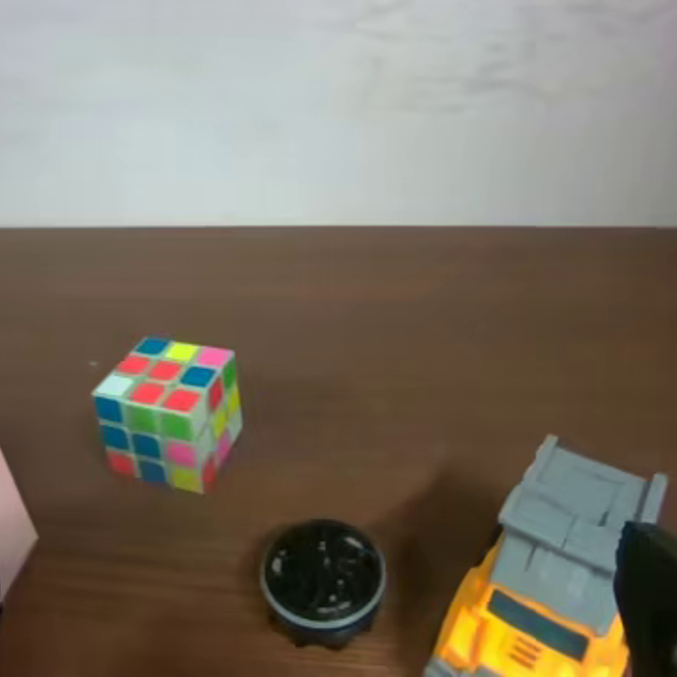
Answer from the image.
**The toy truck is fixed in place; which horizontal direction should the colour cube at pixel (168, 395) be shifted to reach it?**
right

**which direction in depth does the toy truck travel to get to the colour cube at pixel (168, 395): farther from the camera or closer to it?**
farther

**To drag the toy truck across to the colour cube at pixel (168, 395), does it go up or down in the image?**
up

